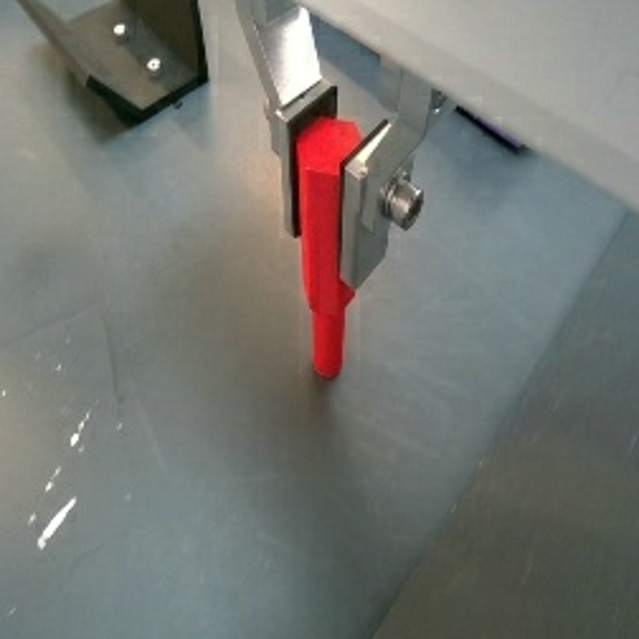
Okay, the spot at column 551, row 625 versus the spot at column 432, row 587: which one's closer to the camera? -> The spot at column 551, row 625.
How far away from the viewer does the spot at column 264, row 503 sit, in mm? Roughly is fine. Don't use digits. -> One hundred seventy-four millimetres.
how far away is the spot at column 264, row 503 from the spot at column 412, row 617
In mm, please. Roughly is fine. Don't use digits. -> Sixty-eight millimetres.
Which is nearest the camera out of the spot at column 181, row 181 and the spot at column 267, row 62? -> The spot at column 267, row 62.
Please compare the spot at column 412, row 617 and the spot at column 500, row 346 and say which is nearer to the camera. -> The spot at column 412, row 617.
